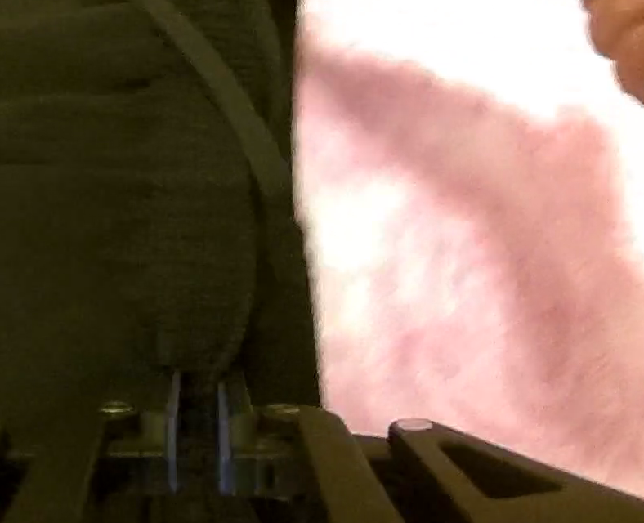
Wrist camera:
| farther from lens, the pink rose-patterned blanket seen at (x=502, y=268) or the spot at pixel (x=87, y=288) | the pink rose-patterned blanket seen at (x=502, y=268) |
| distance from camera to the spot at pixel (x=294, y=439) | 9.9 cm |
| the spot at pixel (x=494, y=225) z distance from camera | 27.6 cm |
